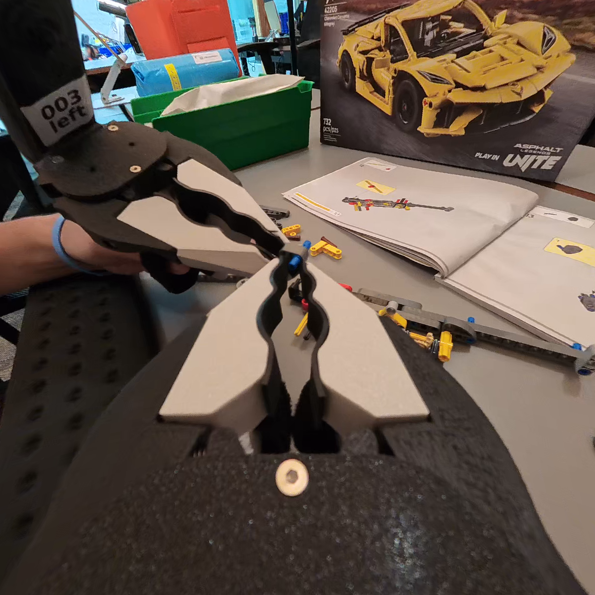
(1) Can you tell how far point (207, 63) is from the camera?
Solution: about 96.3 centimeters
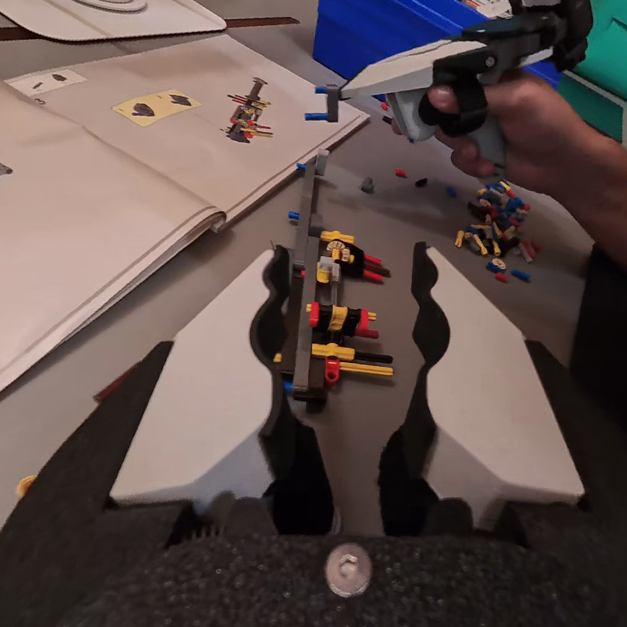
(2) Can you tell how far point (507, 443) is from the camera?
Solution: about 6.8 centimeters
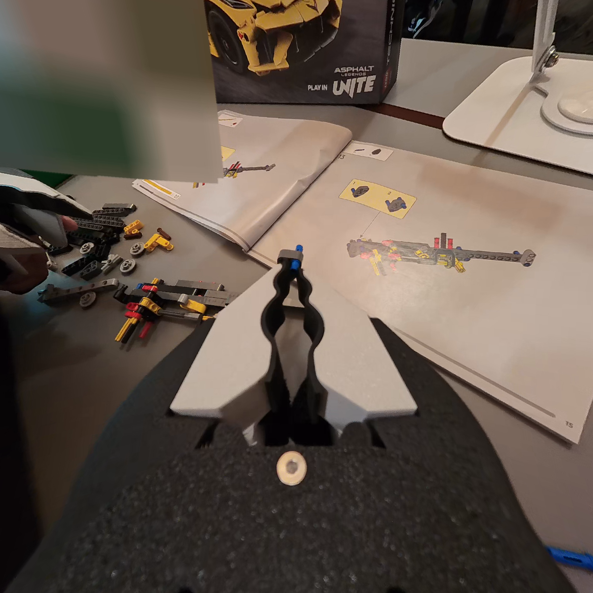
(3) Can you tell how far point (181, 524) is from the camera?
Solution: about 4.2 centimeters
